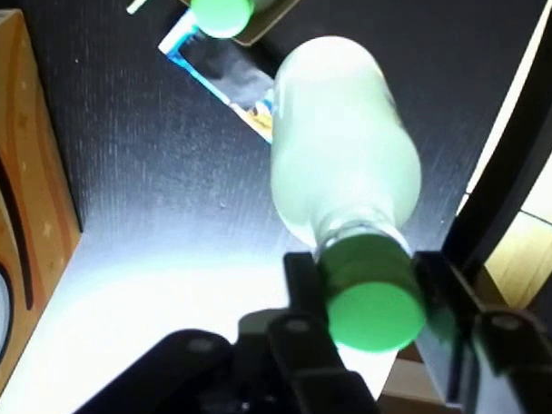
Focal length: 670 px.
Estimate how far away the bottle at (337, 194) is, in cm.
19.6
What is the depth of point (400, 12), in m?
0.43
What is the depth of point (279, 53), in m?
0.46
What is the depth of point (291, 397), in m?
0.10
